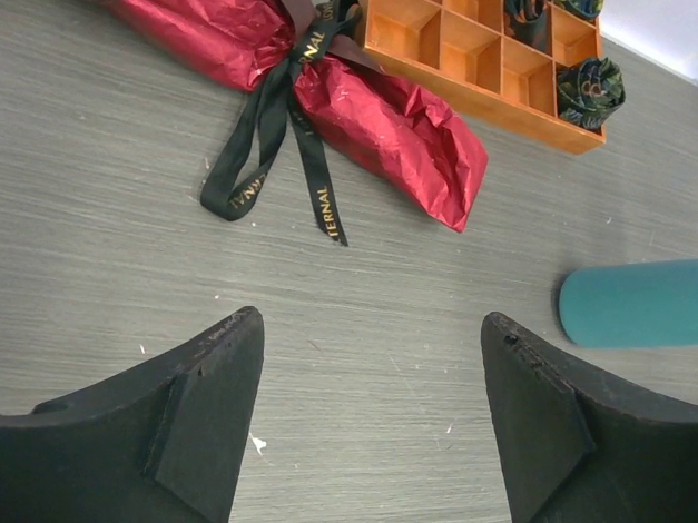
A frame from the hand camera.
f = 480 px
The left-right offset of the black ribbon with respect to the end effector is 0.13 metres left.
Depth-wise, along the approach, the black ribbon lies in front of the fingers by 0.23 metres.
